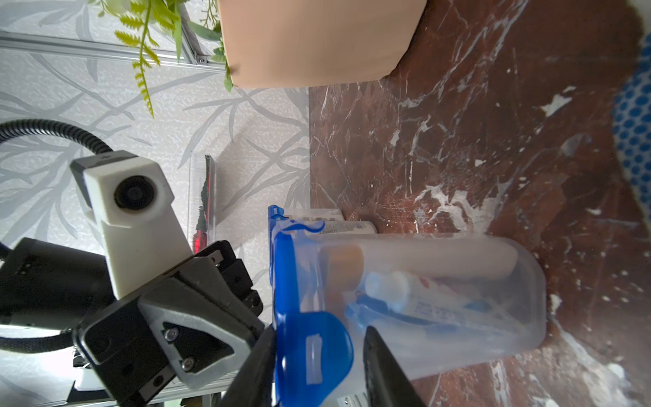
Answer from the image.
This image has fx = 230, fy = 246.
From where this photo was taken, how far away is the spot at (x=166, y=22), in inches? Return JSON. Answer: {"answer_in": 9.0}
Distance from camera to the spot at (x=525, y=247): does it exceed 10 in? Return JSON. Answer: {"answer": false}
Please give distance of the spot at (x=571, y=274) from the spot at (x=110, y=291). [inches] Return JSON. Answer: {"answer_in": 12.0}
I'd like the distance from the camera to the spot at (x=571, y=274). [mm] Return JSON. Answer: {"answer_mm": 117}
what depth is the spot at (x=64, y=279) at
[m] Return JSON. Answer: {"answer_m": 0.166}
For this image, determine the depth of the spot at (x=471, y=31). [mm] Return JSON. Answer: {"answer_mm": 171}
